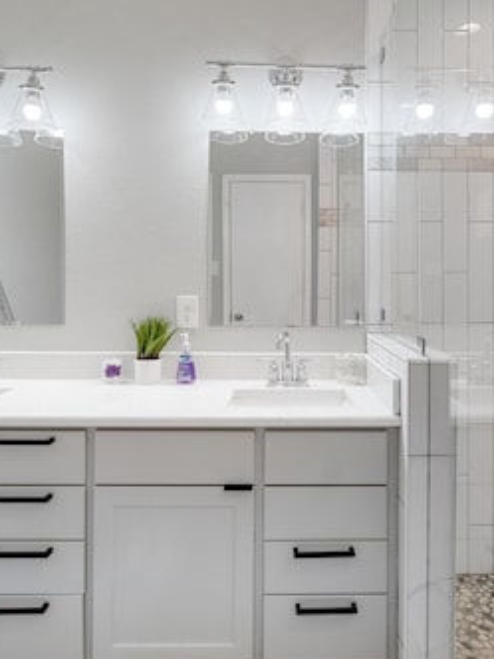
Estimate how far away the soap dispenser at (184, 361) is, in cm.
233.4
